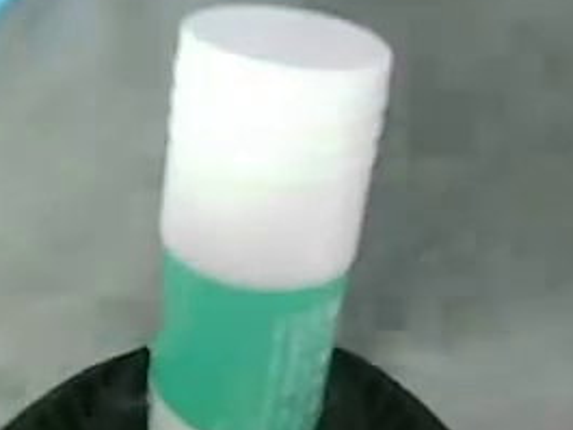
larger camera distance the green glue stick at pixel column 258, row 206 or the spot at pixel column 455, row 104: The spot at pixel column 455, row 104
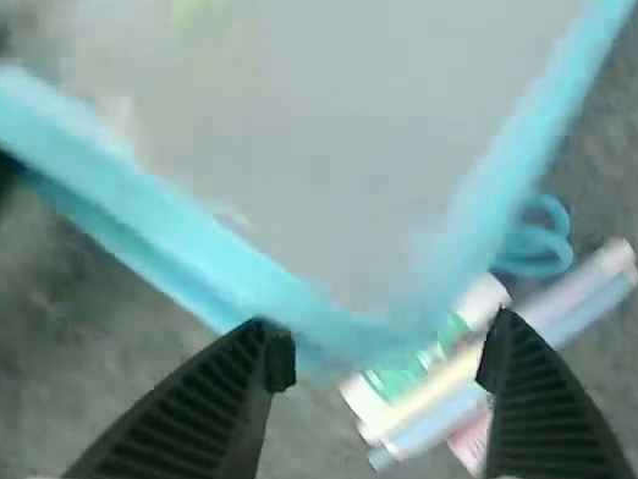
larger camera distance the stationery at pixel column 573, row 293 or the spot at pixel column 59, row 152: The stationery at pixel column 573, row 293
